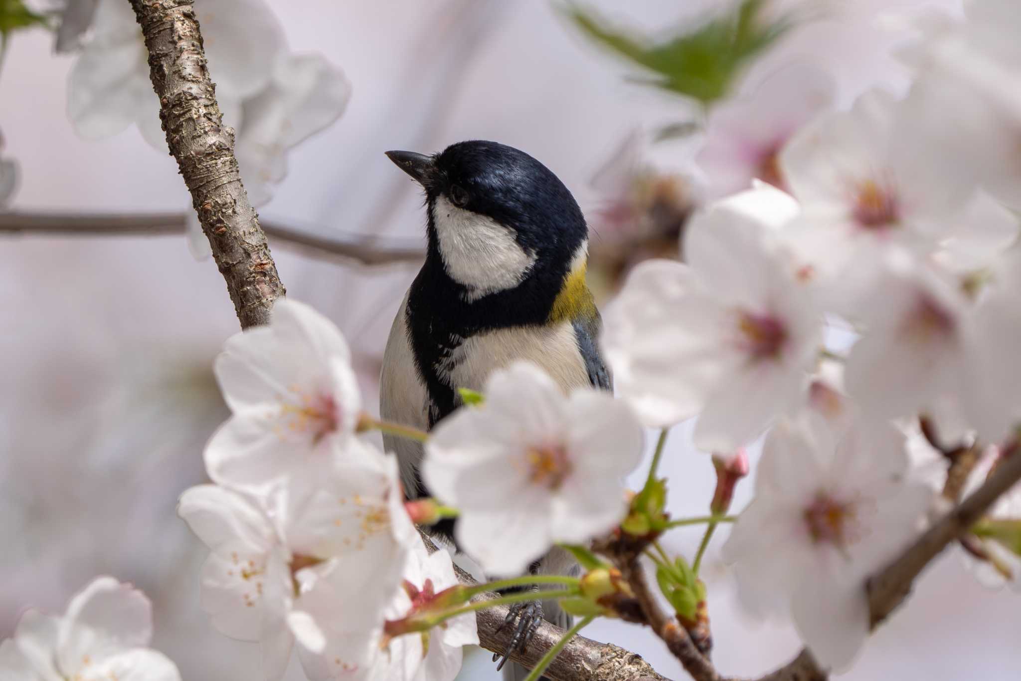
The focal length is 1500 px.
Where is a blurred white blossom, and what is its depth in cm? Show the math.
Pixel: (717, 326)
Edge pixels: (672, 424), (770, 187)
Size in pixels = √((770 − 672)² + (424 − 187)²) = 256 px
Real size ≈ 3.7 cm
Depth = focal length × real size ÷ size in pixels = 1500 × 3.7 ÷ 256 = 21.7 cm
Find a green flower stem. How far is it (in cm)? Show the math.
Pixel: (502, 602)
Edge pixels: (429, 618), (580, 589)
Size in pixels = √((580 − 429)² + (618 − 589)²) = 154 px
Real size ≈ 2.4 cm
Depth = focal length × real size ÷ size in pixels = 1500 × 2.4 ÷ 154 = 23.4 cm
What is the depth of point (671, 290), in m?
0.219
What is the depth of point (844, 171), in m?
0.213
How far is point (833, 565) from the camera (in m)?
0.220
